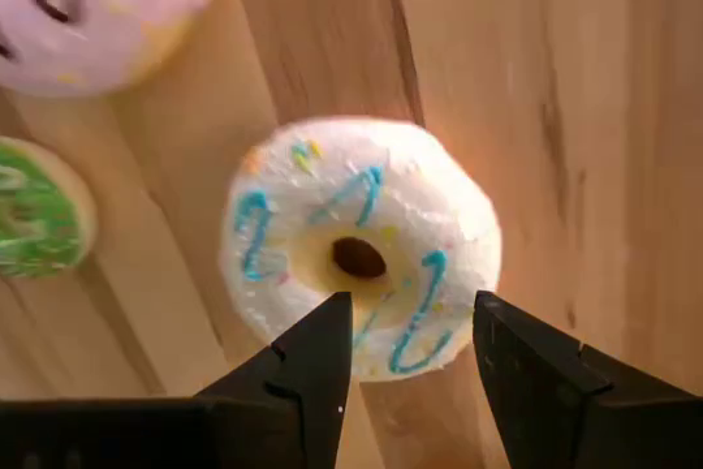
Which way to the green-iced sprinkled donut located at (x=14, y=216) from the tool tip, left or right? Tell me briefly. Hmm, left.
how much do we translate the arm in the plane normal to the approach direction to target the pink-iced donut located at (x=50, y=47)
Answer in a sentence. Jog 0.09 m to the left and 0.06 m up.
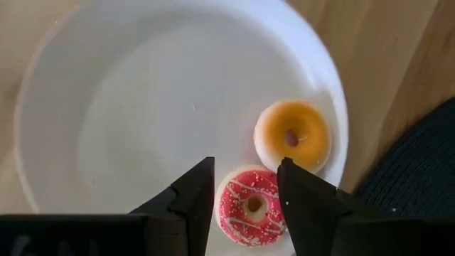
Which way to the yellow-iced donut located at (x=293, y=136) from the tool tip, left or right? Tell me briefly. Hmm, right.
